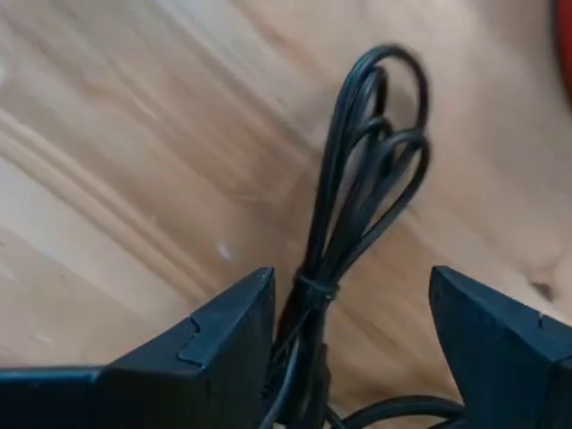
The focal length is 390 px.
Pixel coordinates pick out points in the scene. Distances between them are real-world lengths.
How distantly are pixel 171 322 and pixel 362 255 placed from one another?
0.07 m

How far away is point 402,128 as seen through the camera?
4.55 inches

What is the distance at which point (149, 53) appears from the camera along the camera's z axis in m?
0.11

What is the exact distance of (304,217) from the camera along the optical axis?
0.407ft

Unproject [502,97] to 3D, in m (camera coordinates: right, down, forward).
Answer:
(0.067, -0.037, 0.114)

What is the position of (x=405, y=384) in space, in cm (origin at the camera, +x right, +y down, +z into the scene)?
(4.5, 6.4, 14.0)

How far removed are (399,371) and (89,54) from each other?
143 mm

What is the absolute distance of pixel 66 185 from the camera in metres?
0.12

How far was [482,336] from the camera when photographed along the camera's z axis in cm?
7.5

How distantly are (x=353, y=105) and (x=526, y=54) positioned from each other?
5.8 centimetres

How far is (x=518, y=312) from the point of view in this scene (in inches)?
2.82

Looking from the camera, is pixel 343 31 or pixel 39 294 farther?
pixel 39 294

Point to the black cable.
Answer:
(349, 204)

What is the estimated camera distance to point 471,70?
0.367 feet

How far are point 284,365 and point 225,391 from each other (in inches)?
2.11

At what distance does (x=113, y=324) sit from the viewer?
0.13 metres
